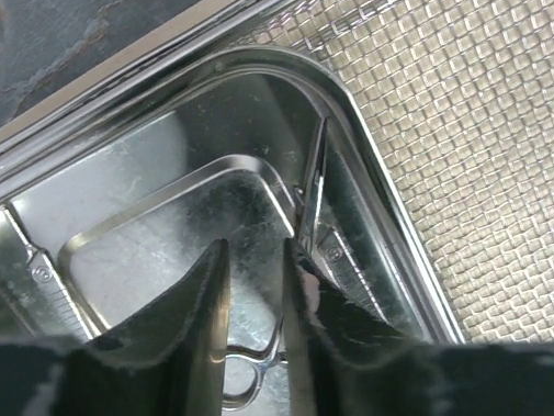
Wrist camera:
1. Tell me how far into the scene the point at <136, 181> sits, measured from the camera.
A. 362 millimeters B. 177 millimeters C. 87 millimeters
B
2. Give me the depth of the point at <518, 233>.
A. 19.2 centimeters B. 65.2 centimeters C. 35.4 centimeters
A
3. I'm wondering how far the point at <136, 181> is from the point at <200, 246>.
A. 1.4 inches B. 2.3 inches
A
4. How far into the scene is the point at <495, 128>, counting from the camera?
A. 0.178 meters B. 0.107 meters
A
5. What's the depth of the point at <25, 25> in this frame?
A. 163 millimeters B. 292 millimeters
A
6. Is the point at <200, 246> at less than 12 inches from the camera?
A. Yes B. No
A
